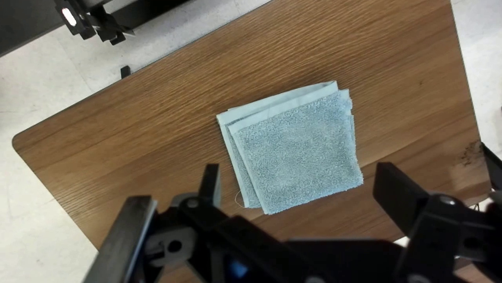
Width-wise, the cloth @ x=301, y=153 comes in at 18.8 cm.
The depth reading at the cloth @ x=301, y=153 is 42.7 cm.
